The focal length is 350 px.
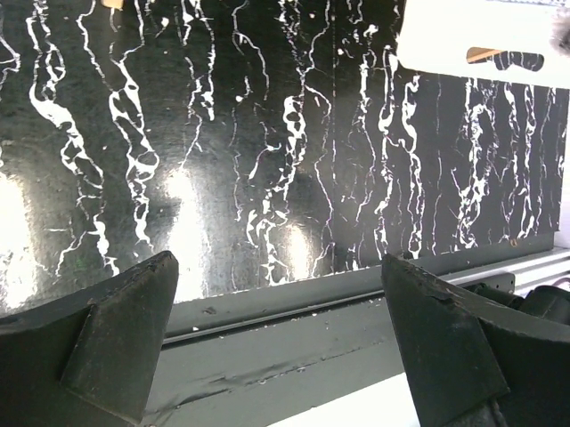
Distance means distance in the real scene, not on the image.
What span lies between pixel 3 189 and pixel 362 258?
0.36 m

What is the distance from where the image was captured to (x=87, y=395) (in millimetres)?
81

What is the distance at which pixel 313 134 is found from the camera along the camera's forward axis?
1.260ft

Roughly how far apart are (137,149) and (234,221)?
4.44 inches

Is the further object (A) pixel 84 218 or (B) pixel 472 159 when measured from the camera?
(B) pixel 472 159

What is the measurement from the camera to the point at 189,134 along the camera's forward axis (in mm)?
323

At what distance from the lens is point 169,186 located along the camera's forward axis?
0.32m

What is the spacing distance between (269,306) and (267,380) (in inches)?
3.20

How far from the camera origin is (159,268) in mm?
128

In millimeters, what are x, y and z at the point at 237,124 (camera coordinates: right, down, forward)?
(-48, -91, 343)

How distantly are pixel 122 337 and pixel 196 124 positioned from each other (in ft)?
0.85

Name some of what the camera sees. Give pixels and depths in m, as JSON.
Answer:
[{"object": "black marbled desk", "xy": [267, 132], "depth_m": 0.358}]

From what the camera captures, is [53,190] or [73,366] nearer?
[73,366]

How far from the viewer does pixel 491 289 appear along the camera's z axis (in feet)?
1.71

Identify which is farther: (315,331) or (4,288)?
(315,331)

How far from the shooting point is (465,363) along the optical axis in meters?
0.09

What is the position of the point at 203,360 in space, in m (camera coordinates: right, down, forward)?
(-0.084, 0.146, 0.351)

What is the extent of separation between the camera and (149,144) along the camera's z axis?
30.8cm
